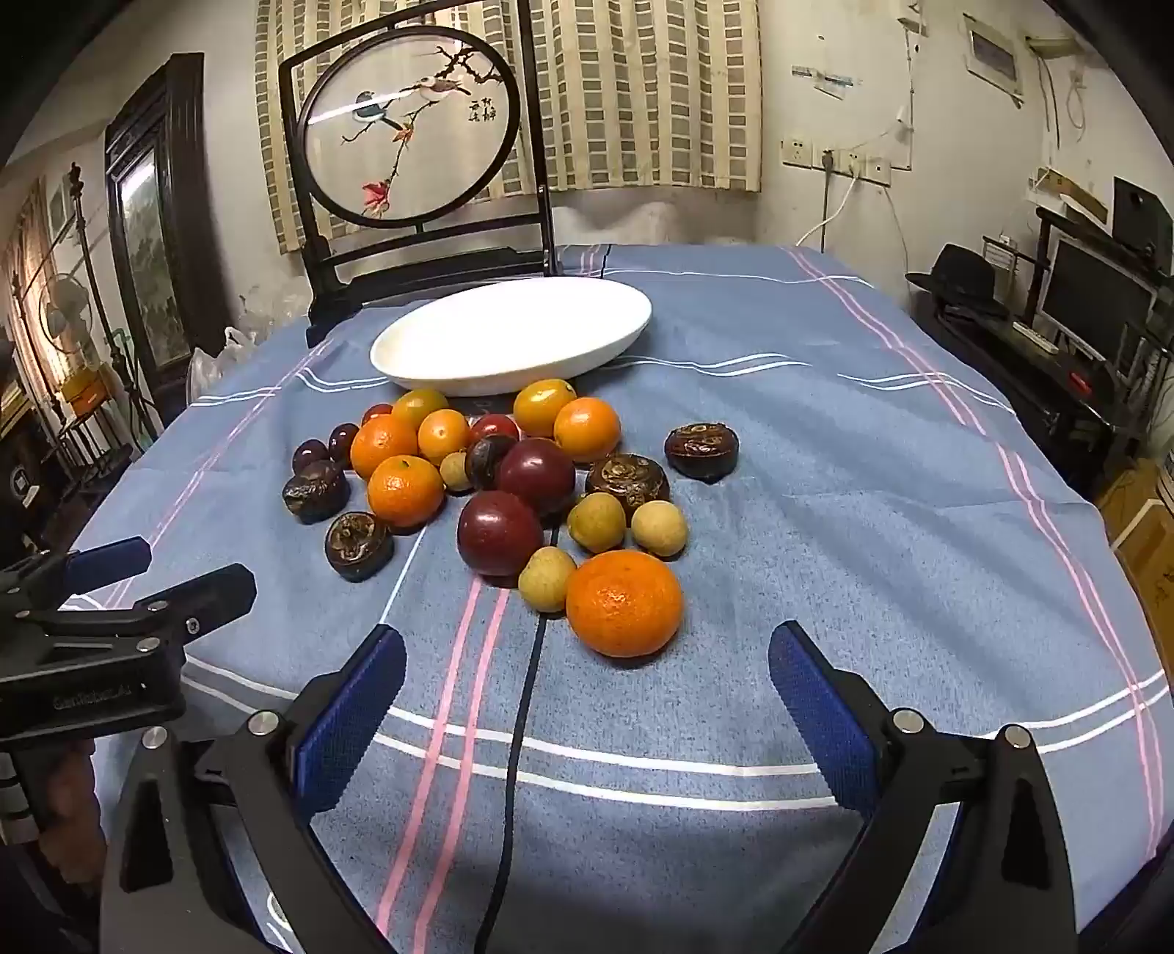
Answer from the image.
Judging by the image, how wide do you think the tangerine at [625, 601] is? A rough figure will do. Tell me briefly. Around 43 mm across.
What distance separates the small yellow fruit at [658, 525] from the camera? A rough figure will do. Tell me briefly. Estimated at 199 mm.
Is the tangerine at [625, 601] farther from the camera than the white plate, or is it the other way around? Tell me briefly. Probably the white plate.
